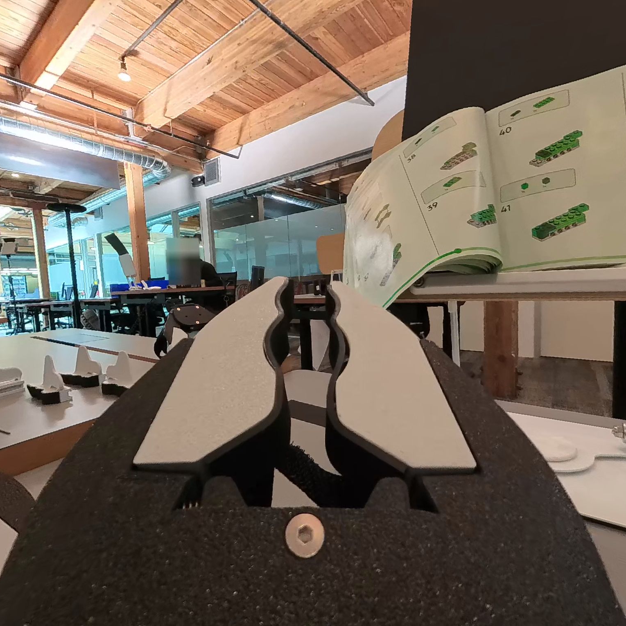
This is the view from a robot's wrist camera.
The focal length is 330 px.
(1) From where this photo was taken, how far away is the open pale-green instruction booklet @ x=553, y=178 in metres? Round it. Just the number.
Solution: 0.3
(2) In this picture, how far from the camera is the point at x=114, y=154 in metres? Round it. Just the number.
Solution: 4.3
(3) Quick check: how far is the point at x=16, y=41 from the open pale-green instruction booklet @ x=553, y=178 in metres? Round it. Just the number.
Solution: 5.1
